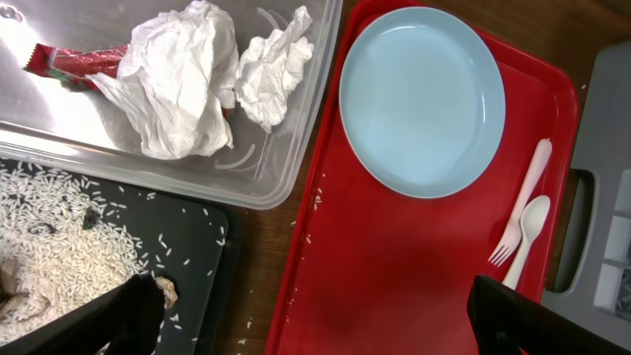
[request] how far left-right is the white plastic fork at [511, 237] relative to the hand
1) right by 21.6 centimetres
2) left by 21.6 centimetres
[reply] 1)
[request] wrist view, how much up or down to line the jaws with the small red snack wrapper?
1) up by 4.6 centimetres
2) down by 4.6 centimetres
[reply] 1)
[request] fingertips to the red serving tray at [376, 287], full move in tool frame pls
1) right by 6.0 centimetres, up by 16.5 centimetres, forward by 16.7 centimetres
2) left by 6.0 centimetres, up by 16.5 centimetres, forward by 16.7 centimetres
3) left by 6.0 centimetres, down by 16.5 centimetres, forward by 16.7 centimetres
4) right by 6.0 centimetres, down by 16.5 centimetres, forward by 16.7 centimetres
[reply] 4)
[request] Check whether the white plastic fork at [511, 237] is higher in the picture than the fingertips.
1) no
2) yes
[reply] 2)
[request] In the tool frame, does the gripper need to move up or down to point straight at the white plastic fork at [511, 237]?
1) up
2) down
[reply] 2)
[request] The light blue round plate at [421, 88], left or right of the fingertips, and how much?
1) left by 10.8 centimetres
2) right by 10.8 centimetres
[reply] 2)
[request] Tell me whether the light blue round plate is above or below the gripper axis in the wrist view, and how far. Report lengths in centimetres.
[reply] Up by 1.1 centimetres
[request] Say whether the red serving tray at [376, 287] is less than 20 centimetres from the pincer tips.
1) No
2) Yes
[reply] 1)
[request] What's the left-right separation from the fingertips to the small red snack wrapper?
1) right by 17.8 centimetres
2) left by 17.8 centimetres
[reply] 2)
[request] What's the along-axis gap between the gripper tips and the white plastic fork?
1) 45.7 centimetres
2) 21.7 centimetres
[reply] 2)
